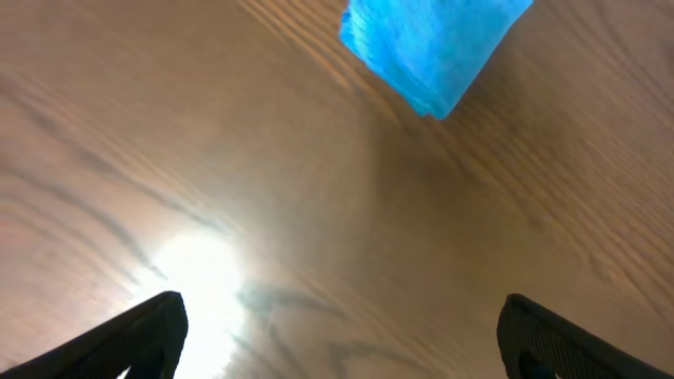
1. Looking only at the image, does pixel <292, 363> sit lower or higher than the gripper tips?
lower
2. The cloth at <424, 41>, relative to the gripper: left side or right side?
right
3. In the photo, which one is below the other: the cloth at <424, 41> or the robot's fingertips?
the robot's fingertips
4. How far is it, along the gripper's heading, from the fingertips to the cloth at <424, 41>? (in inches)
10 inches
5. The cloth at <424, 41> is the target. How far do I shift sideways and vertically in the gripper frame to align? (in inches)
right: 3 inches / up: 2 inches
